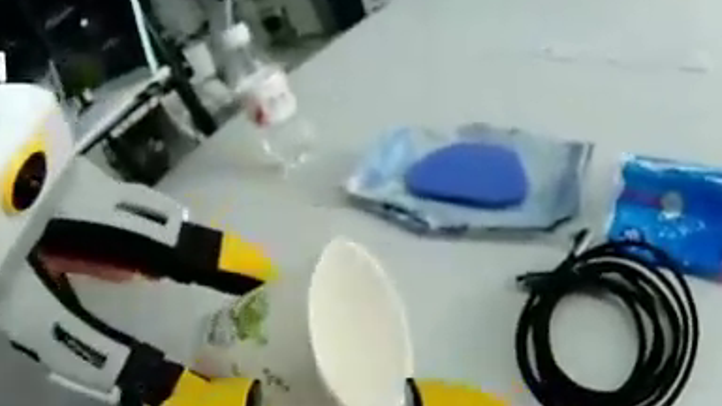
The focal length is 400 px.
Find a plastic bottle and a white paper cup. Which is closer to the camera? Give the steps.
Plastic bottle: at (256, 81), depth ≈ 40.5 cm
White paper cup: at (320, 333), depth ≈ 13.0 cm
Comparison: 13.0 < 40.5
Closer to the camera: white paper cup
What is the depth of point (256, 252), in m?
0.19
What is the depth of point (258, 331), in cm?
14.3
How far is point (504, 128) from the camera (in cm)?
33.2
